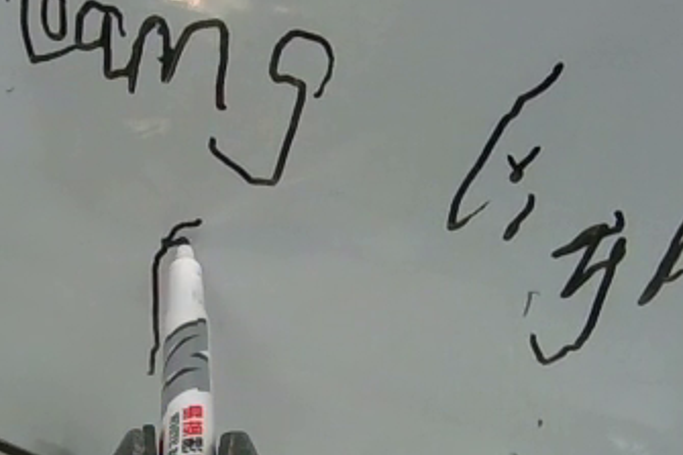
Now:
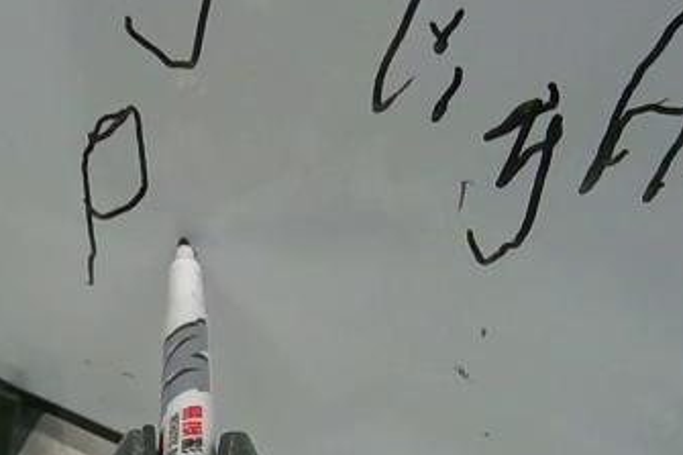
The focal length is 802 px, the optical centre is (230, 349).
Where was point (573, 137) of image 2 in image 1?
[635, 257]
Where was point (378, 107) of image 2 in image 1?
[452, 225]
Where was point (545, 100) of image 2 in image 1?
[611, 225]
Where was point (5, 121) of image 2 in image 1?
[76, 224]
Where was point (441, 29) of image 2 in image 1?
[517, 162]
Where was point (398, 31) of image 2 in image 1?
[477, 162]
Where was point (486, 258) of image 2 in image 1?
[547, 358]
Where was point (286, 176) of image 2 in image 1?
[358, 282]
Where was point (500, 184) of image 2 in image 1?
[564, 295]
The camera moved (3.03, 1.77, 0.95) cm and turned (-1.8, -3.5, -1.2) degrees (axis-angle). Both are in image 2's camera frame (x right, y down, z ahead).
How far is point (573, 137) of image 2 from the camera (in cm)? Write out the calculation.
Same point in image 1: (635, 257)
Lens distortion: small
With the camera's turn undone = (635, 257) rotated by (1.8, 3.5, 1.2) degrees = (703, 237)
Disparity in x = 703 - 573 = 130 px
Pixels from centre = 703 - 230 = 473 px
Depth = (focal length * move right - pixels from centre * move ahead) / disparity = (802 * 3.03 - 473 * 0.95) / 130 = (2430.06 - 449.35) / 130 = 1980.71 / 130 = 15.2 cm
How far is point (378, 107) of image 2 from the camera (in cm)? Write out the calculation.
Same point in image 1: (452, 225)
Lens distortion: small
With the camera's turn undone = (452, 225) rotated by (1.8, 3.5, 1.2) degrees = (510, 202)
Disparity in x = 510 - 378 = 132 px
Pixels from centre = 510 - 230 = 280 px
Depth = (focal length * move right - pixels from centre * move ahead) / disparity = (802 * 3.03 - 280 * 0.95) / 132 = (2430.06 - 266) / 132 = 2164.06 / 132 = 16.4 cm
